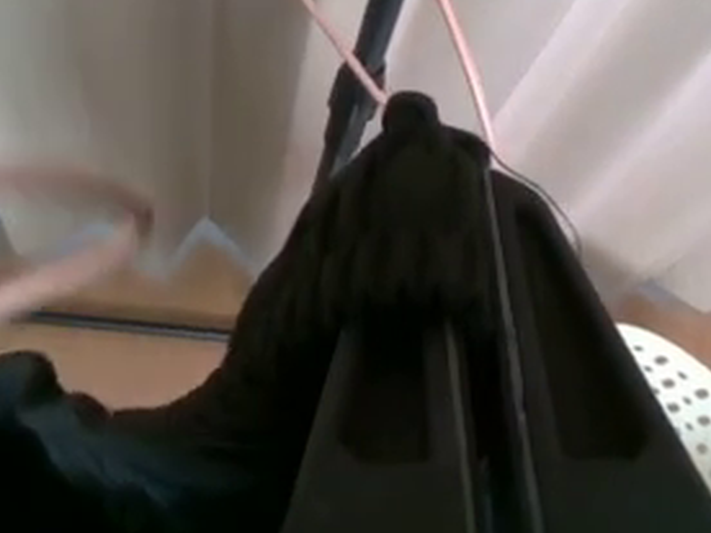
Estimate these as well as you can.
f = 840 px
depth separation pixel 155,148 to pixel 3,261 (metres): 0.29
more distant: pixel 168,39 or pixel 176,261: pixel 176,261
camera-nearest of pixel 39,202 and pixel 246,263: pixel 39,202
camera range to pixel 114,245 (metres): 1.21
spatial distance pixel 168,39 to pixel 246,263 (metres): 0.54
